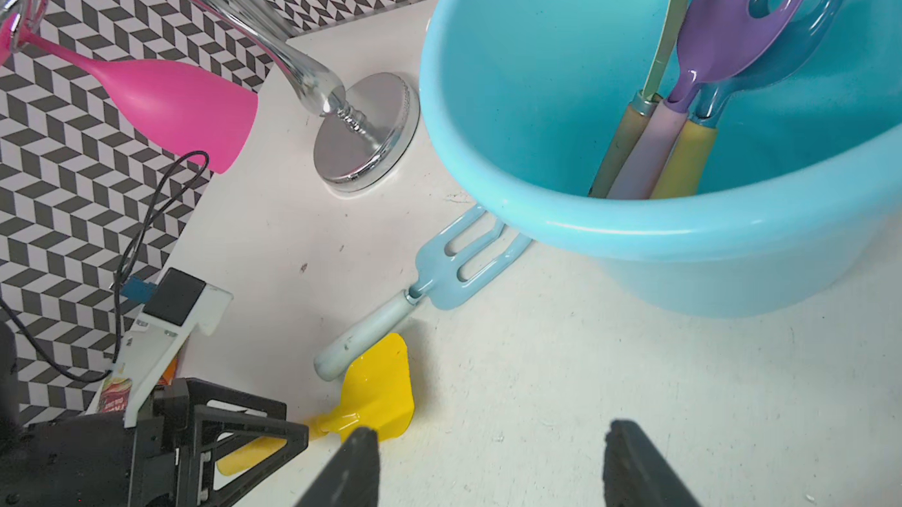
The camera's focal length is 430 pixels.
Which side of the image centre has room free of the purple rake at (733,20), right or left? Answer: left
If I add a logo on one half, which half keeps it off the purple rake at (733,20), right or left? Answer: left
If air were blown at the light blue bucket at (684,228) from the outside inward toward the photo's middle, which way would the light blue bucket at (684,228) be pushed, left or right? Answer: left
